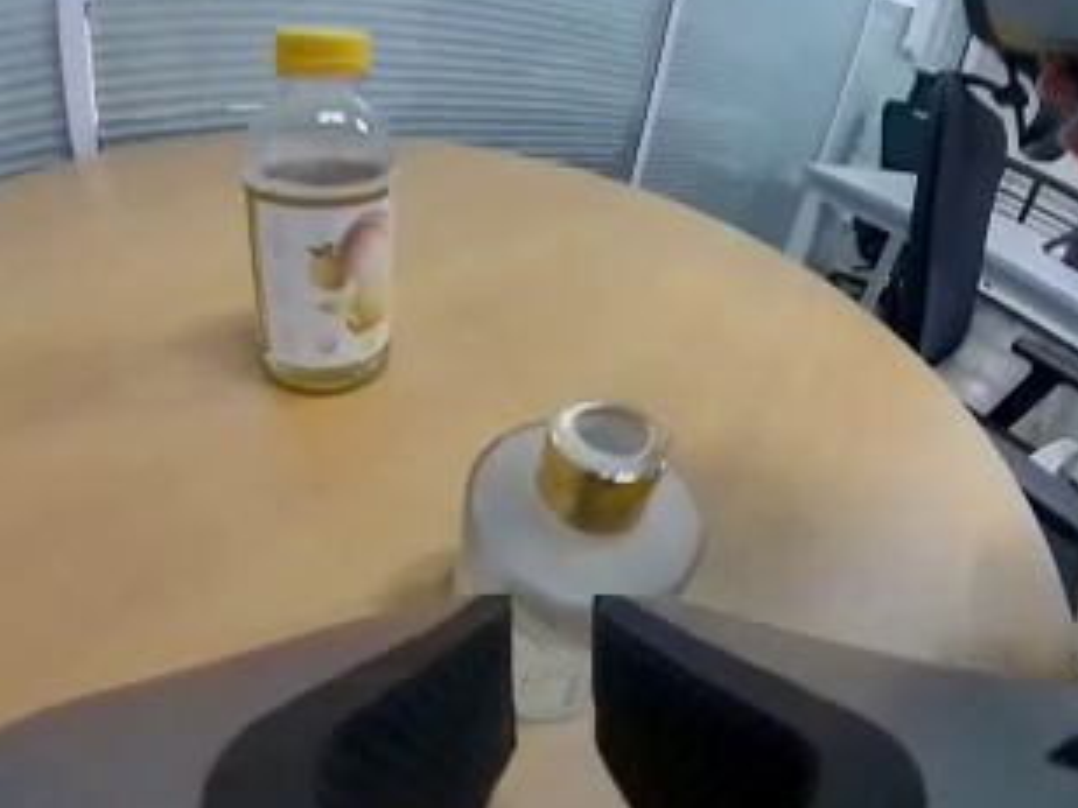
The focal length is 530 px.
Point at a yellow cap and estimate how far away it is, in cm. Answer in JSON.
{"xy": [302, 54], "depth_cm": 18.5}
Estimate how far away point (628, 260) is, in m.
0.489
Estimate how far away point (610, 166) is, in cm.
121.7
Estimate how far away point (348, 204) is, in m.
0.215
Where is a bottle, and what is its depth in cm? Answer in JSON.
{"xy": [320, 148], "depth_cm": 20.5}
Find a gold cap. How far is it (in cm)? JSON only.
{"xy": [600, 477], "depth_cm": 11.5}
